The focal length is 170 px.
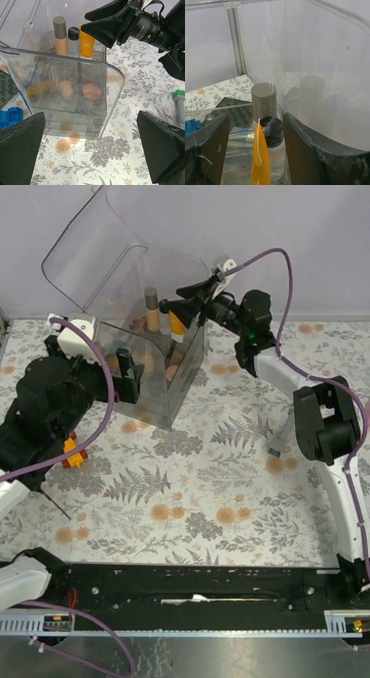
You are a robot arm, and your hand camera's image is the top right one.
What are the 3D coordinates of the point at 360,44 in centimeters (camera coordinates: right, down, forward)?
(11.7, -6.8, 26.0)

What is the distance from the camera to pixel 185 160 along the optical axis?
0.186 ft

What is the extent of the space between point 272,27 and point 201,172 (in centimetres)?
41.3

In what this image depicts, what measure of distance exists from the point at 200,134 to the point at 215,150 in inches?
0.54

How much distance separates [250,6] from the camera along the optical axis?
490 mm

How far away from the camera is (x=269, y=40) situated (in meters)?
0.468

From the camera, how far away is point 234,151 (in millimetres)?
321

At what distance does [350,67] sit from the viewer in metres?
0.286

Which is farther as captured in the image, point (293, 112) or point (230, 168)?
point (293, 112)

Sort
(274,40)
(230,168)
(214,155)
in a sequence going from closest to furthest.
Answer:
(214,155)
(230,168)
(274,40)

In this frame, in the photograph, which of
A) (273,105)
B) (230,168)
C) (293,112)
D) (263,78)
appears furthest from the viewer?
(263,78)

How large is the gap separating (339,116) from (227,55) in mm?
499

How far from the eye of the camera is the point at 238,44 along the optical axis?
0.653m

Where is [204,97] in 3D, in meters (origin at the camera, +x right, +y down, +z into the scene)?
(-0.253, 0.019, 0.565)

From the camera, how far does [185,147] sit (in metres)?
0.069

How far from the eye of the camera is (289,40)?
0.393 metres

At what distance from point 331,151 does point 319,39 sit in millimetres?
284

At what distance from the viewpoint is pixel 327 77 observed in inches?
13.07

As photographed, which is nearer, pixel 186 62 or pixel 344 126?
pixel 344 126

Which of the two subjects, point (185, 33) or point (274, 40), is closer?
point (274, 40)

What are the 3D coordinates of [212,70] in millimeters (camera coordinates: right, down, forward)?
(-261, -88, 667)

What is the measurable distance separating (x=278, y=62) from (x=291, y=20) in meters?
0.122

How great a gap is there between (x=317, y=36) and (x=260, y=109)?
0.193 metres
